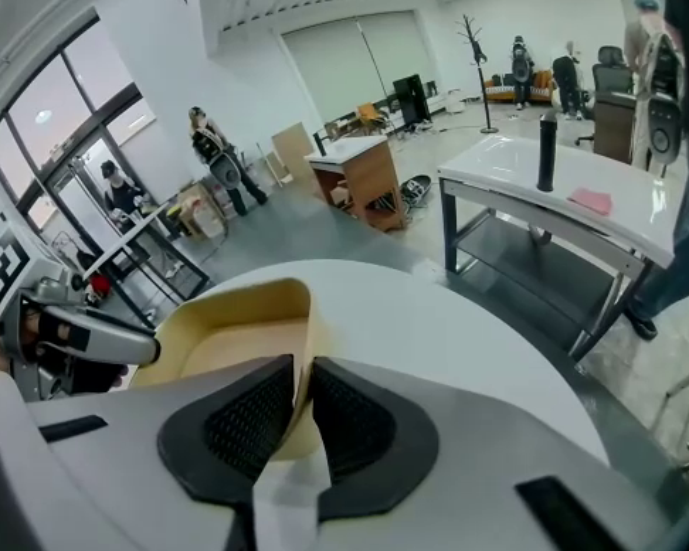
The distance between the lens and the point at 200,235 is 2.64 m.
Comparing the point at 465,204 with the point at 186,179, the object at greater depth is the point at 186,179.
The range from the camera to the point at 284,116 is 2.95 m.
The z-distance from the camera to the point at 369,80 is 3.36 m.
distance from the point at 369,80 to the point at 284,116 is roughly 2.01 m
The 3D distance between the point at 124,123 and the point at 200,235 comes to 2.43 m.
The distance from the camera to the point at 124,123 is 1.81 m.
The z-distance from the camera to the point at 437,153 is 2.63 m.
